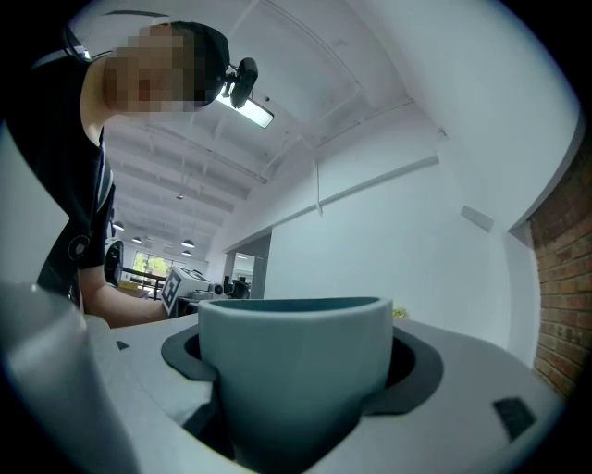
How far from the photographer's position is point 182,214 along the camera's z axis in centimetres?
337.3

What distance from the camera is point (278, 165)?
245.0cm

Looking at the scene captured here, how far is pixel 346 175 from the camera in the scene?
128.8 centimetres

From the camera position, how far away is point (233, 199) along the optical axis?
131.10 inches

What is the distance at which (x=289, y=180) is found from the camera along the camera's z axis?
2.032 metres

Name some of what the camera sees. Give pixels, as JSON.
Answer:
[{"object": "cup", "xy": [294, 370]}]

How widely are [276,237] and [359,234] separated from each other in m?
1.201

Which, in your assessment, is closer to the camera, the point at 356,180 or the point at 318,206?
the point at 356,180

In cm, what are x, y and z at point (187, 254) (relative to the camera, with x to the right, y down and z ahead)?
(-380.7, 48.7, 405.7)

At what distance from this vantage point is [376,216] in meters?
1.033

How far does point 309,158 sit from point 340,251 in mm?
1411

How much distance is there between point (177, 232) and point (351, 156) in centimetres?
550.3

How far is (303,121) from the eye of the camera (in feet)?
5.188

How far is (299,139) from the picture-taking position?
1.773m

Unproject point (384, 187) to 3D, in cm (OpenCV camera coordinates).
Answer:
(73.4, -44.6, 103.1)

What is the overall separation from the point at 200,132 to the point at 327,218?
2515mm

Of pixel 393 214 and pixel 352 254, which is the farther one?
pixel 352 254

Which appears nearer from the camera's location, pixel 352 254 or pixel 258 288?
pixel 352 254
